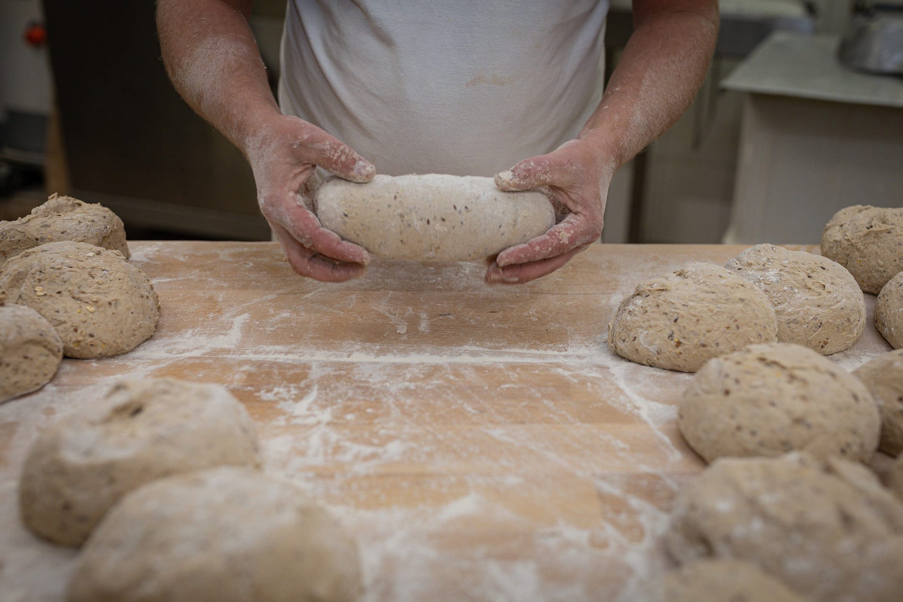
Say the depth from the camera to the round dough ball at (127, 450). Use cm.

Estimated at 68.4 centimetres.

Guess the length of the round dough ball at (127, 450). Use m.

close to 0.165 metres

